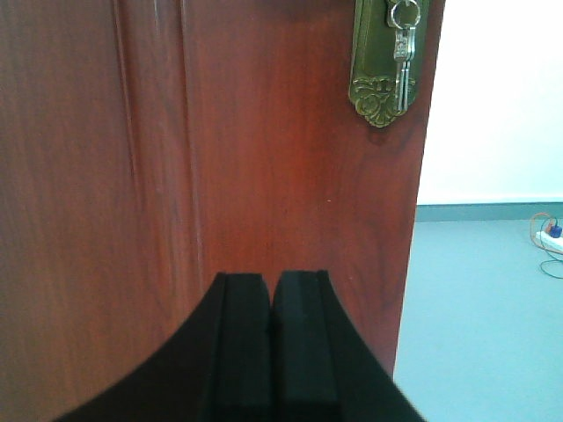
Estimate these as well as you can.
Any idea how far the spot at pixel 240,97 is from the spot at pixel 313,18?
A: 42.5 centimeters B: 4.3 centimeters C: 9.2 centimeters D: 19.7 centimeters
=> C
Tell me how far into the scene the spot at pixel 290,287 sits, measured from the camera.
A: 10.0 centimeters B: 15.0 centimeters
=> A
which one is more distant the spot at pixel 361,260 or the spot at pixel 240,97
A: the spot at pixel 240,97 B: the spot at pixel 361,260
=> B
How far away does the spot at pixel 313,18 sit from the point where this was shot?
A: 70.2 centimeters B: 19.8 centimeters C: 10.5 centimeters D: 37.3 centimeters
=> D
